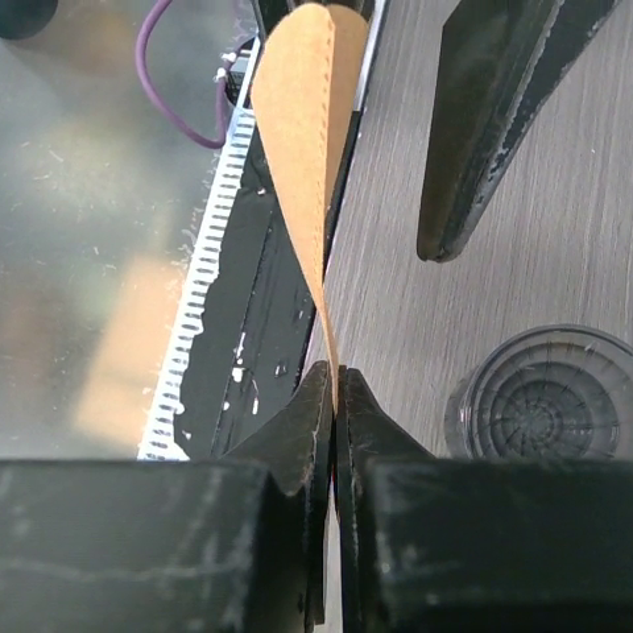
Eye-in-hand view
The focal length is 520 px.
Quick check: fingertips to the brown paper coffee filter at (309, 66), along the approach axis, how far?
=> approx. 0.024 m
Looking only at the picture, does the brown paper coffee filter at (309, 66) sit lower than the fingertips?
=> no
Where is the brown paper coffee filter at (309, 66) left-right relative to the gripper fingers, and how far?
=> 0.005 m left
